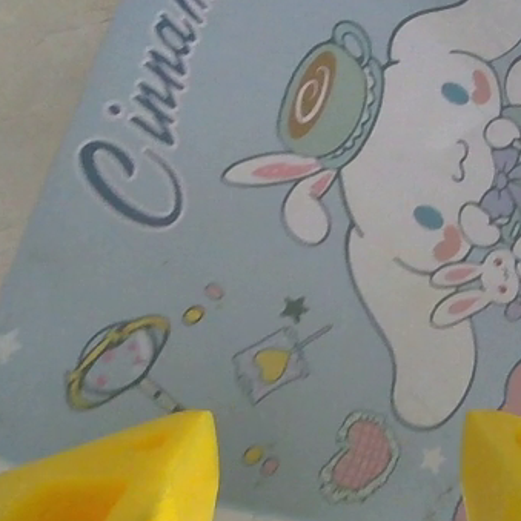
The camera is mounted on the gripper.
**Question:** From the fingertips, how far forward (along the gripper axis) is the pale blue cartoon-printed tin box located at <306, 226>?
**Answer:** 0.053 meters

**Question:** Operator here: in the gripper camera, should I jog up or down to aim at the pale blue cartoon-printed tin box located at <306, 226>?
**Answer:** up

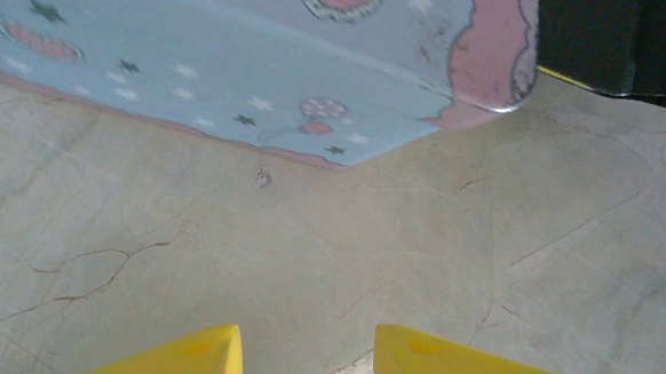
**Question:** From the fingertips, how far forward (along the gripper axis) is the pale blue cartoon-printed tin box located at <319, 33>?
**Answer:** 0.010 meters

**Question:** Operator here: in the gripper camera, should I jog up or down to aim at the pale blue cartoon-printed tin box located at <319, 33>?
**Answer:** up

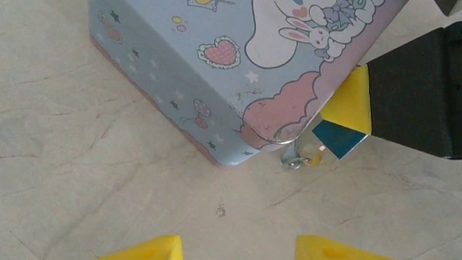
**Question:** From the fingertips, how far forward (along the gripper axis) is the pale blue cartoon-printed tin box located at <238, 8>?
**Answer:** 0.106 meters

**Question:** Operator here: in the gripper camera, should I jog up or down to aim at the pale blue cartoon-printed tin box located at <238, 8>?
**Answer:** up

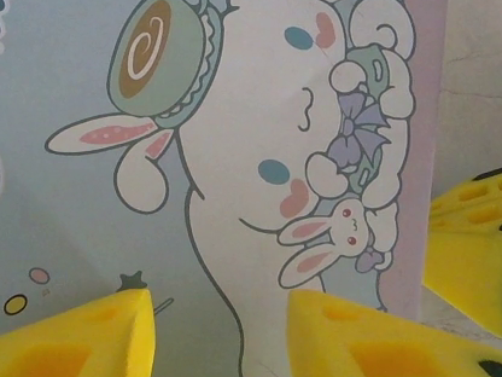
**Question:** From the fingertips, how far forward (along the gripper axis) is the pale blue cartoon-printed tin box located at <156, 74>?
**Answer:** 0.029 meters

**Question:** Operator here: in the gripper camera, should I jog up or down to aim at the pale blue cartoon-printed tin box located at <156, 74>?
**Answer:** up

